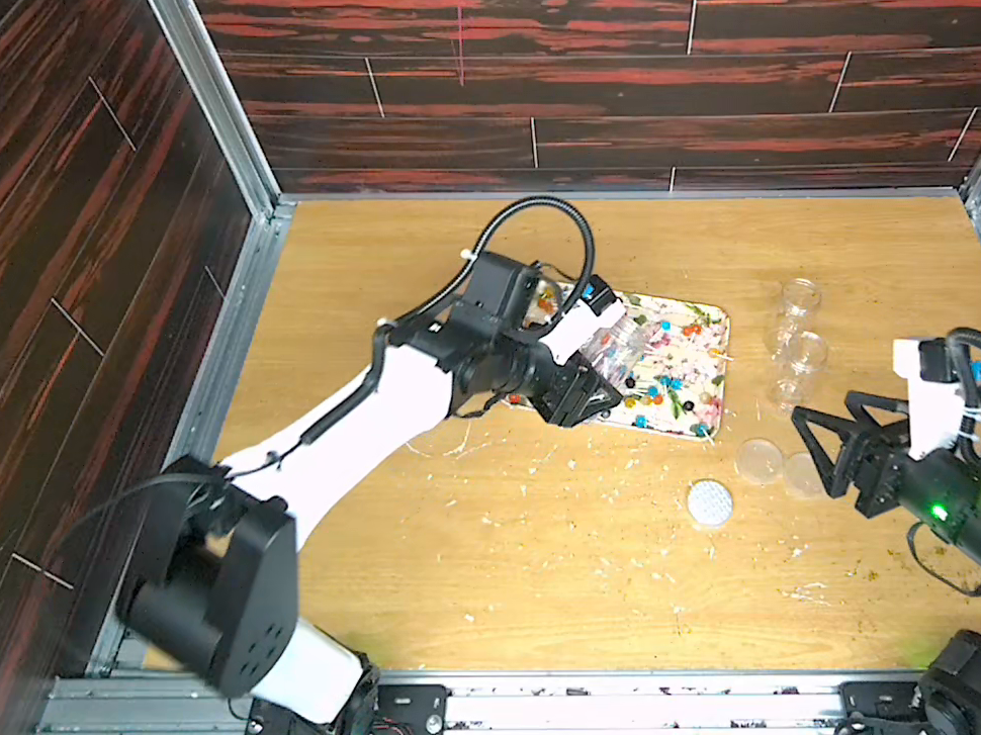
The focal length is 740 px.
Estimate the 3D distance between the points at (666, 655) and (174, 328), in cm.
75.2
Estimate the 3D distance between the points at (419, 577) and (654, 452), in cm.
32.0
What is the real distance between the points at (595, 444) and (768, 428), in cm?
22.8
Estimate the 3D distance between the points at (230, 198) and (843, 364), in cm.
96.7
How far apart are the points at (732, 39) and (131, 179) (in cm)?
78.9
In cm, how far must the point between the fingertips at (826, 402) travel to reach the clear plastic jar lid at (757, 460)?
29.4
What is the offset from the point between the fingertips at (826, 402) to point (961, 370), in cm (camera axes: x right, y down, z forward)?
4.9, -4.9, -14.1
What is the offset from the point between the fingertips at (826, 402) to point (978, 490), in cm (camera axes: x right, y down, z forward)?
4.5, 2.7, -17.2
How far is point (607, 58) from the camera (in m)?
1.020
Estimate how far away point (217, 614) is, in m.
0.432
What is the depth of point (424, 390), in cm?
57.2
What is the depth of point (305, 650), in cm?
56.0
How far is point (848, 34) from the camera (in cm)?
100.7
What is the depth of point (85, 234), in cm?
82.2
